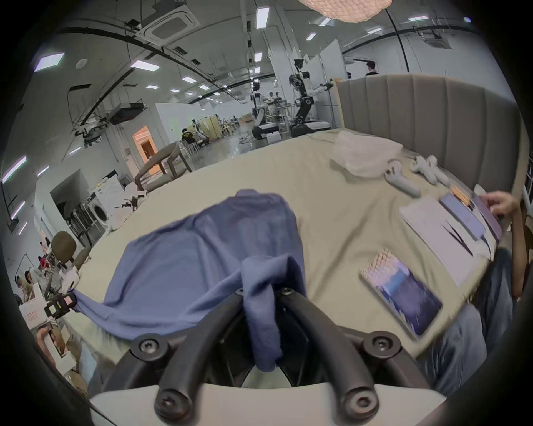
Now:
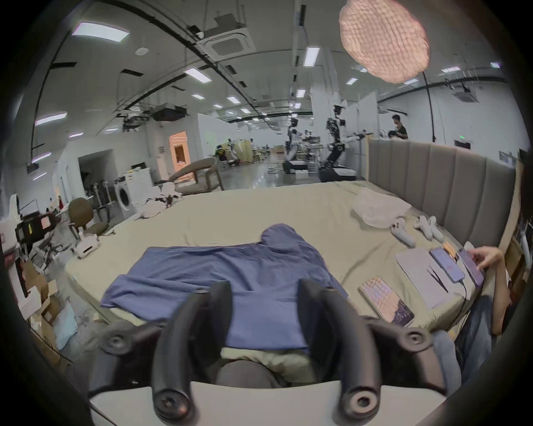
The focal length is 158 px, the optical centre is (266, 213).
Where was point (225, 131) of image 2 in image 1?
[188, 113]
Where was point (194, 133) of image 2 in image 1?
[157, 124]
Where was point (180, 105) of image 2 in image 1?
[135, 101]
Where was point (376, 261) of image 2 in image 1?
[377, 225]
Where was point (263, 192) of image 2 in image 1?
[229, 162]
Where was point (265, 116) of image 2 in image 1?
[226, 88]
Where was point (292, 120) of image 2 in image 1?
[254, 84]
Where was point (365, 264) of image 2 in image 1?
[363, 232]
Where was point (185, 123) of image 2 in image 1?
[144, 117]
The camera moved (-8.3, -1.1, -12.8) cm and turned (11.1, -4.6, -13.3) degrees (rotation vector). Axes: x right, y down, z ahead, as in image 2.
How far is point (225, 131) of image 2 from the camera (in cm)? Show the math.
Match in image 1: (188, 113)
Lens distortion: too large to triangulate
Estimated depth ~ 723.4 cm
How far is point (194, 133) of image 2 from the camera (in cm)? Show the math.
Match in image 1: (157, 124)
Lens distortion: too large to triangulate
Estimated depth ~ 631.6 cm
